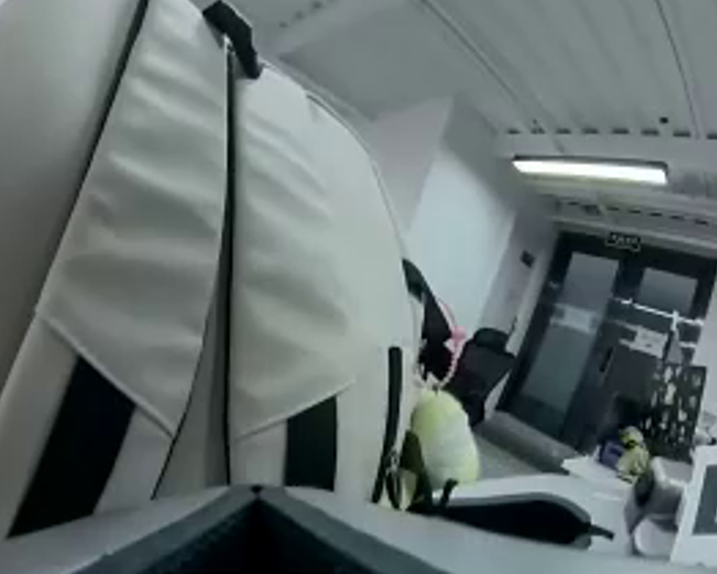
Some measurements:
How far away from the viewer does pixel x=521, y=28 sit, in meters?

I'd estimate 2.421 m.

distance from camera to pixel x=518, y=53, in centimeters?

About 269.5 cm from the camera.

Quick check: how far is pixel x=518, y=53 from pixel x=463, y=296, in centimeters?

That's roughly 217.9 cm.

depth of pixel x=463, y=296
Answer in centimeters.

Somewhere near 407.1 cm.

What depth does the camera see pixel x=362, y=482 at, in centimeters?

It's 21.1 cm away.

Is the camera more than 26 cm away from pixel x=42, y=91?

No

